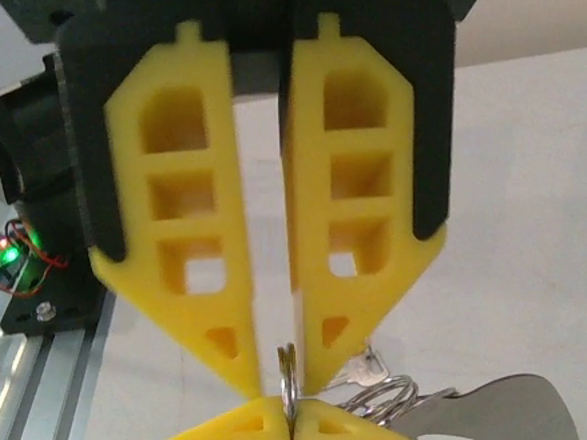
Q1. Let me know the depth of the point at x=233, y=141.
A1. approx. 8.4 centimetres

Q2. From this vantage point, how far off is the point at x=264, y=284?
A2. approx. 37.4 centimetres

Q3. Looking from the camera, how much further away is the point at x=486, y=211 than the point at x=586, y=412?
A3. approx. 14.5 centimetres

